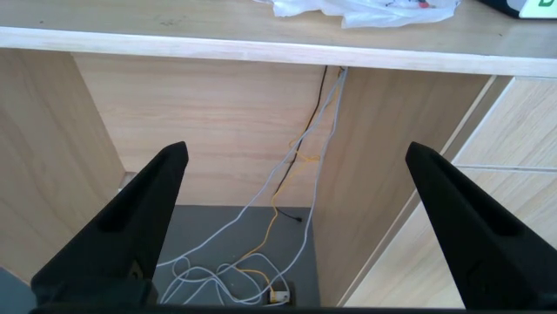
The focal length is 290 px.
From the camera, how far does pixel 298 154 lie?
0.992 meters

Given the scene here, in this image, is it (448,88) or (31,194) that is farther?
(31,194)

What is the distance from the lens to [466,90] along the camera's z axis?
1.094 feet

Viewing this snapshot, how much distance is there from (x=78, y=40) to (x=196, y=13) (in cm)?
11.0

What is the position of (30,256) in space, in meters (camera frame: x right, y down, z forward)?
(-0.557, 0.210, 0.659)

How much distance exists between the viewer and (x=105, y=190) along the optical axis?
0.941 m

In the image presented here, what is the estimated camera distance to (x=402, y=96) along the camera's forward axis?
48.1 cm

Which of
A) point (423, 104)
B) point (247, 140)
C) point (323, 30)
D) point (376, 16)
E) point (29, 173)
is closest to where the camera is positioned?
point (376, 16)

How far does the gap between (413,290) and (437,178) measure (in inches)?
27.71

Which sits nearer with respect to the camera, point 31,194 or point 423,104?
point 423,104

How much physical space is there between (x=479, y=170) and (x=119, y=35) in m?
0.487

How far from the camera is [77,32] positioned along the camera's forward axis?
25.7 cm

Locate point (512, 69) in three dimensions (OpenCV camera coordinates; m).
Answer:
(0.236, -0.094, 0.284)

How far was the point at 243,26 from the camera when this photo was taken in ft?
0.890

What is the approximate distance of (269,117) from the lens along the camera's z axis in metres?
0.886

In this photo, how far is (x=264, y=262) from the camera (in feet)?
3.570

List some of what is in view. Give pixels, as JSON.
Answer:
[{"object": "white shopping bag", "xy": [365, 10]}]

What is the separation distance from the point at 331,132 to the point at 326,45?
2.129 feet
